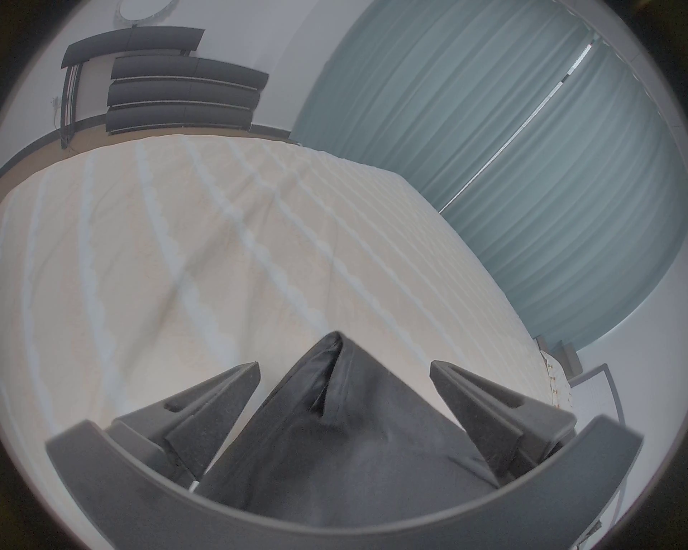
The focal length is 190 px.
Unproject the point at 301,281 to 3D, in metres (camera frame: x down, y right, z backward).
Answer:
(0.007, -0.040, -0.176)

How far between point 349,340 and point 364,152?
1.555 meters

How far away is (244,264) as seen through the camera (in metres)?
0.153

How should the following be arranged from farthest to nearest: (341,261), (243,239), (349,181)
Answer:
1. (349,181)
2. (341,261)
3. (243,239)

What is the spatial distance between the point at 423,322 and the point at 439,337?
3.8 cm

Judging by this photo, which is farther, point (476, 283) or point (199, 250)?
point (476, 283)

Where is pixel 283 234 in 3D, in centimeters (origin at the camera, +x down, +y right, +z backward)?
(-4.5, -6.7, -20.0)

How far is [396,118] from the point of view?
1.074 m

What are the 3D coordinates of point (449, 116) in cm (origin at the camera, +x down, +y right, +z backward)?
(-104.2, 70.0, -88.4)

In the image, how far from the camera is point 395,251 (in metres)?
0.327

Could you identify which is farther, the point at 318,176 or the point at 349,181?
the point at 349,181

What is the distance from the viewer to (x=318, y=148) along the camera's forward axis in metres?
1.529

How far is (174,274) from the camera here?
0.111m

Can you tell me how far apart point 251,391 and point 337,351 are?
8.3cm

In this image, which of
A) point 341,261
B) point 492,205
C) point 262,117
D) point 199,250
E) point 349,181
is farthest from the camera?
point 262,117

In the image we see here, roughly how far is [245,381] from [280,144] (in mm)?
459

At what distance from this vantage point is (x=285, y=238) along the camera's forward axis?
0.649ft

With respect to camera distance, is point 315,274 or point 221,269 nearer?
point 221,269

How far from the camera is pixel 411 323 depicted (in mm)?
230

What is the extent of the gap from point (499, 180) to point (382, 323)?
133.0 cm

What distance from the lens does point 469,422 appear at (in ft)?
0.170

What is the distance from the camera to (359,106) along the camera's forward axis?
1.171m

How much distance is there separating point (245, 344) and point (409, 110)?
1.592m
